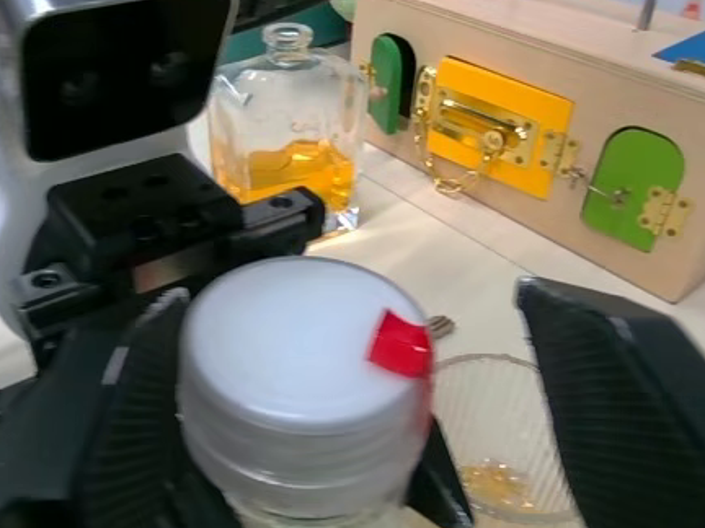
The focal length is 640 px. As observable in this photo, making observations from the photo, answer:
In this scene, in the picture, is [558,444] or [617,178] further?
[617,178]

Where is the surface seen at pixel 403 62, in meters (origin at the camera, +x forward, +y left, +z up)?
(0.498, -0.039, 0.156)

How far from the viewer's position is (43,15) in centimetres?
9.1

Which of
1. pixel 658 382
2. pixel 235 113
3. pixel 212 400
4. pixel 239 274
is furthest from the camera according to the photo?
pixel 235 113

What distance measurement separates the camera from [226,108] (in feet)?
1.244

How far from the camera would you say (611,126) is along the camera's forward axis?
0.398 metres

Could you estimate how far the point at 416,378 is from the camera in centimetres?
9.4

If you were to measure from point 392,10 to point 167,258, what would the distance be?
0.414m

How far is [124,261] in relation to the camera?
0.123 metres

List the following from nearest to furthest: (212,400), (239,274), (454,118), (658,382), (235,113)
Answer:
(658,382)
(212,400)
(239,274)
(235,113)
(454,118)

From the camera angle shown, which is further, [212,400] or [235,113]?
[235,113]

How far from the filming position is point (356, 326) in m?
0.102

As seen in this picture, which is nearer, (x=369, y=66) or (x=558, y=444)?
(x=558, y=444)

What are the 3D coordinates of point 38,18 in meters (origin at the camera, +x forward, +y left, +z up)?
(0.091, 0.047, 0.037)

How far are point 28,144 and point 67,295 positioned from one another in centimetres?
3.0

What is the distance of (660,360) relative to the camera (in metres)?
0.073

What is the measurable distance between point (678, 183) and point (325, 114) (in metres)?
0.207

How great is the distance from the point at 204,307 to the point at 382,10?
17.22 inches

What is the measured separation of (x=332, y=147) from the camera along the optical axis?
0.402 metres

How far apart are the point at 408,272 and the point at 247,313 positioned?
315 millimetres

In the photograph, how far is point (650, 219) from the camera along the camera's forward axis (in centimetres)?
39.8

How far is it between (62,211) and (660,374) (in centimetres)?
11.1

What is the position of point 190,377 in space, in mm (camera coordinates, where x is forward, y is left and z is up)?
(96, 25, -17)
